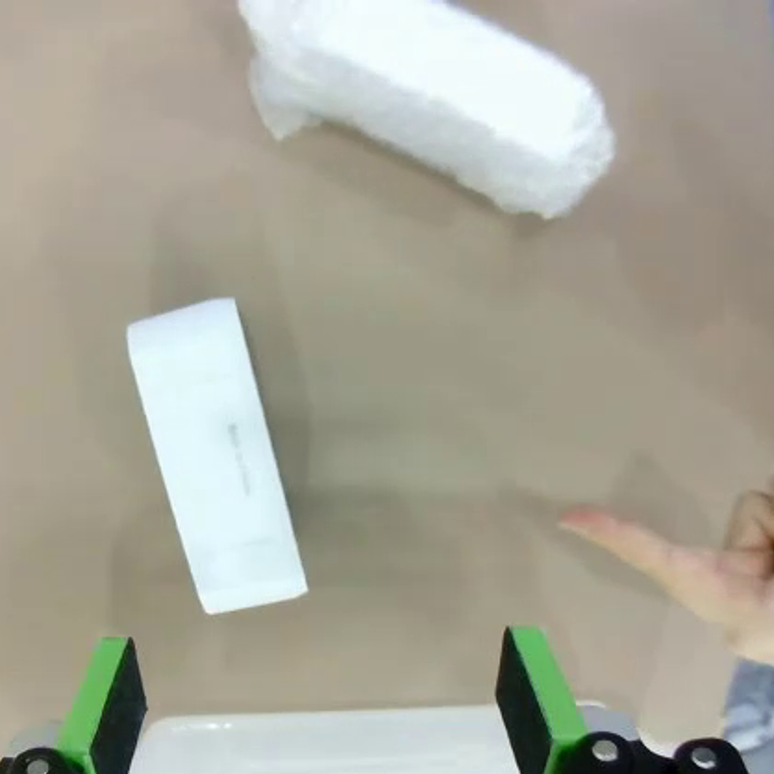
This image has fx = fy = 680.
Question: Can I get the width of the white clock at <219, 458>, in m?
Answer: Approx. 0.047 m

Question: What's the z-distance of the white clock at <219, 458> from the camera, in m?
Answer: Approx. 0.275 m

Question: What size is the white clock at <219, 458> along its longest edge, in m?
Answer: Approx. 0.131 m

